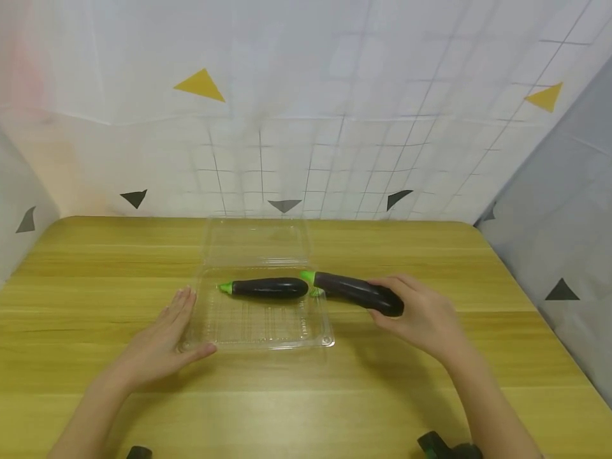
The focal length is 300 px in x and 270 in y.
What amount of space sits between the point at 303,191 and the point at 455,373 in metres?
0.45

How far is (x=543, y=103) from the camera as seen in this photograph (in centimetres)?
56.3

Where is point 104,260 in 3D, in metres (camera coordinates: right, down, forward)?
(-0.409, 0.070, 0.581)

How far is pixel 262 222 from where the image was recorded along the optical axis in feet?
2.41

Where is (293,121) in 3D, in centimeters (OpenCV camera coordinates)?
(-2.2, -20.6, 52.7)

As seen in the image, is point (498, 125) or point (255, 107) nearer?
point (255, 107)

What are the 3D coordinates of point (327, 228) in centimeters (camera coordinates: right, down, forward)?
(4.8, -0.3, 71.4)

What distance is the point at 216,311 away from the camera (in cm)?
52.7

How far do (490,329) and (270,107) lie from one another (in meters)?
0.57

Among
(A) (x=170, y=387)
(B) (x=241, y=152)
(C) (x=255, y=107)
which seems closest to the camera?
(A) (x=170, y=387)

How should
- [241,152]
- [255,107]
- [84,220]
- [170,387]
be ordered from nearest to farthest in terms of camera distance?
[170,387]
[255,107]
[241,152]
[84,220]

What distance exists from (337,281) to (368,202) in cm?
32.0

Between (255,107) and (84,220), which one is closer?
(255,107)

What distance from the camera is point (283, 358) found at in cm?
48.5

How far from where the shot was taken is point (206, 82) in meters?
0.44

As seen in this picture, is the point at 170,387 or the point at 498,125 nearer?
the point at 170,387

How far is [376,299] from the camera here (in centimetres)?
43.7

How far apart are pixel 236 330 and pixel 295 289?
0.14 metres

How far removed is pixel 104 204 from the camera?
0.63 meters

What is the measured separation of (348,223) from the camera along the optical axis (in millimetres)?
752

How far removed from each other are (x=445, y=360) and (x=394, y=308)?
0.296 ft

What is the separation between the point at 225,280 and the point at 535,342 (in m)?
0.56

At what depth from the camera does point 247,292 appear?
0.56 metres
